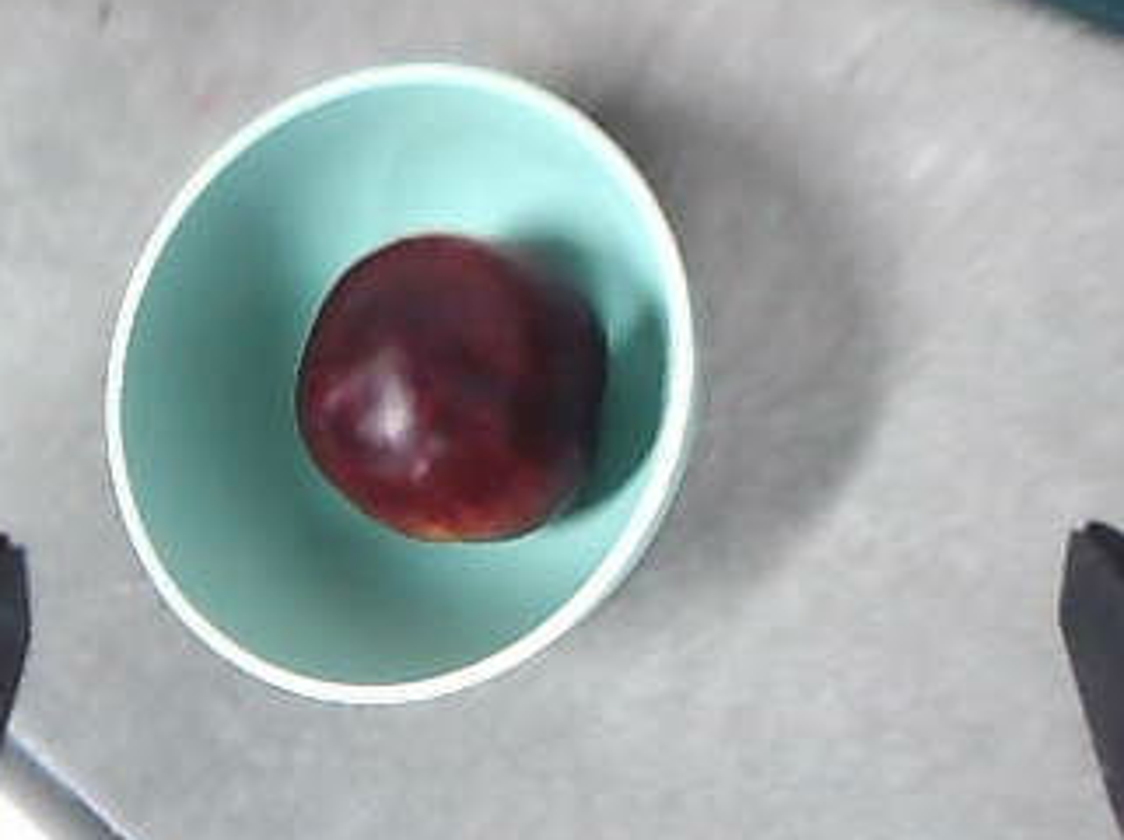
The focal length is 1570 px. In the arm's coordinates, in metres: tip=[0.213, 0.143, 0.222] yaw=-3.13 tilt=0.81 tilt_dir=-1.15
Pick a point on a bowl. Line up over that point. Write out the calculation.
Bowl: pixel (232, 547)
Spot straight below the gripper: (955, 710)
Error right in the image ≈ -0.135 m
Error up in the image ≈ 0.031 m
Image right, in the arm's axes = (cos(yaw), sin(yaw)) = (cos(-3.13), sin(-3.13)) = (-1.000, -0.012)
Image up, in the arm's axes = (-sin(yaw), cos(yaw)) = (0.012, -1.000)
Move = error right × image right + error up × image up = -0.135 × (-1.000, -0.012) + 0.031 × (0.012, -1.000) = (0.135, -0.029) m
Target = tip + move = (0.213, 0.143) + (0.135, -0.029) = (0.348, 0.114) m
Distance to move = √(0.135² + (-0.029)²) = 0.138 m
Lined up already (within 0.02 m)? 0.138 ≥ 0.02, so no
